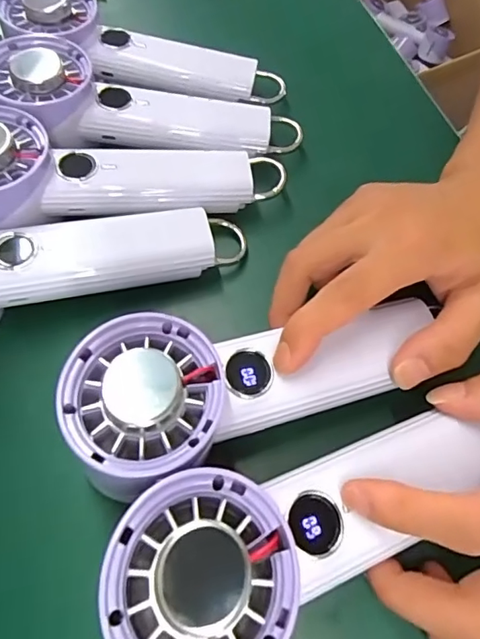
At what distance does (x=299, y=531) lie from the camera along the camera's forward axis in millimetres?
206

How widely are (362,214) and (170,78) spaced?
0.175 meters

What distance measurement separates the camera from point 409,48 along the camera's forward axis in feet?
3.168

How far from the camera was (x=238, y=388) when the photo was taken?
0.751 ft

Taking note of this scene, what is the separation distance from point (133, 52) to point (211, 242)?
0.160 m

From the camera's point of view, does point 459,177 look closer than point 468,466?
No

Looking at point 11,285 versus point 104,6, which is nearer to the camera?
point 11,285

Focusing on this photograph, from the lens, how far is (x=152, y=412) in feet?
0.683

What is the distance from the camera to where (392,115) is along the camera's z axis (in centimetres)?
35.4

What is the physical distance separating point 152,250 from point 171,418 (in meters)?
0.100

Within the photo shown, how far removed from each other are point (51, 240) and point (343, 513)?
0.188 metres

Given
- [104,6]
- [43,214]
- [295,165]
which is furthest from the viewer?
[104,6]

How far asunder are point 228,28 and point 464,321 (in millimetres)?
336

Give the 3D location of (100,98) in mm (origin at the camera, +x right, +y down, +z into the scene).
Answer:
(-88, -140, 298)

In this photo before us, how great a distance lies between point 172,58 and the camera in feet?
1.075

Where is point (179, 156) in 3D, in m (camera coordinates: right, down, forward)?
(-0.037, -0.101, 0.295)

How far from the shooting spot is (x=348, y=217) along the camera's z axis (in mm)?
259

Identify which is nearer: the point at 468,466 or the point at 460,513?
the point at 460,513

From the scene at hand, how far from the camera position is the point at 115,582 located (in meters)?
0.181

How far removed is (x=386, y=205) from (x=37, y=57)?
0.215 meters

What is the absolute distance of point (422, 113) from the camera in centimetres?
35.2

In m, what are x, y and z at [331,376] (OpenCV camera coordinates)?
(0.042, 0.023, 0.237)

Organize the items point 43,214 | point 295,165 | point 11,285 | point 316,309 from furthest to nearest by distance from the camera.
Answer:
point 295,165
point 43,214
point 11,285
point 316,309
